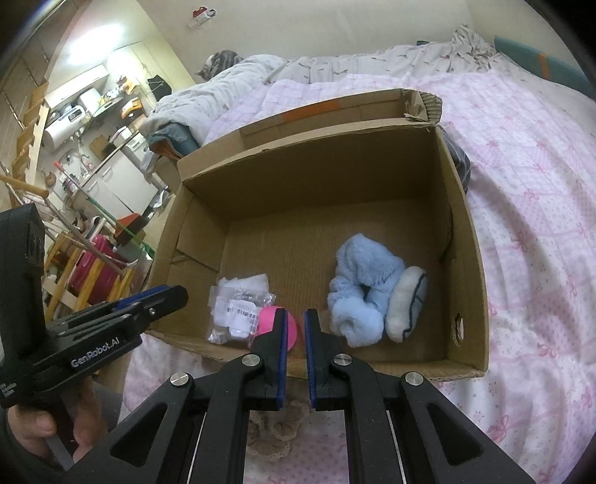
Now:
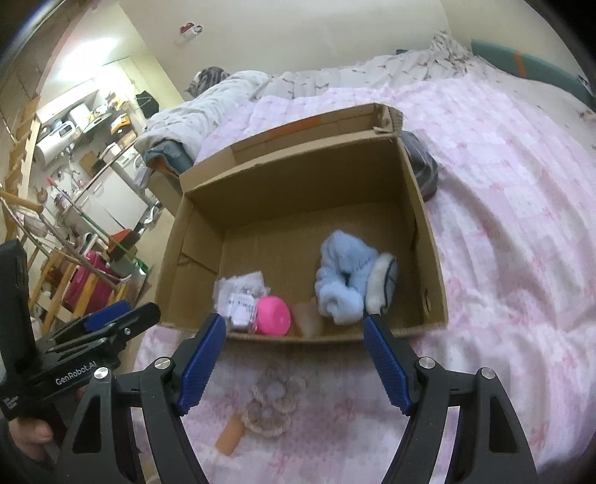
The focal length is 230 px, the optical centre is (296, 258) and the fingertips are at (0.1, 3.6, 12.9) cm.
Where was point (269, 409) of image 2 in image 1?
[267, 432]
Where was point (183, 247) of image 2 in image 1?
[179, 242]
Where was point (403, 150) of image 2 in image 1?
[444, 142]
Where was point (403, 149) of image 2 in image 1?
[444, 142]
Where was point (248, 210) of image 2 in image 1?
[255, 202]
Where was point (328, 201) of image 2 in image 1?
[347, 196]
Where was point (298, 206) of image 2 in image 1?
[312, 201]
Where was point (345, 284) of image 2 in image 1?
[363, 298]
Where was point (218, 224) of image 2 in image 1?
[221, 216]
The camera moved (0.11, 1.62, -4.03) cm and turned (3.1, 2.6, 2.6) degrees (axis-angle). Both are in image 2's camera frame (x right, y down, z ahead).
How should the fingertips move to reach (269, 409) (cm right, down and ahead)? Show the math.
In image 1: (267, 432)
Lens distortion: too large to triangulate
Depth by eye ~ 19.5 cm
Right of the camera ~ -2.7 cm
Down from the camera ~ 15.3 cm
From the fingertips = (right, down, depth) - fingertips = (-2.7, 15.3, 19.5) - (0.1, 3.6, 12.9) = (-2.8, 11.7, 6.6) cm
Would the fingertips close on that exact spot? no
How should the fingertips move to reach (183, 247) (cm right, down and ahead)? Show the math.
In image 1: (179, 242)
Lens distortion: small
With the camera's turn undone = (179, 242) rotated by (-3.1, -2.6, -2.6) degrees = (165, 260)
Parallax in x = 165 - 183 = -18 px
Pixels from centre = 165 - 296 = -131 px
Depth = (focal length * move right - pixels from centre * move ahead) / parallax = (230 * 0.11 - (-131) * (-4.03)) / (-18) = (25.3 - 527.93) / (-18) = -502.63 / (-18) = 27.9 cm
Right of the camera ~ -14.9 cm
Down from the camera ~ -1.5 cm
From the fingertips = (right, down, depth) - fingertips = (-14.9, -1.5, 27.9) - (0.1, 3.6, 12.9) = (-15.0, -5.1, 15.0) cm
Would the fingertips close on that exact spot? no
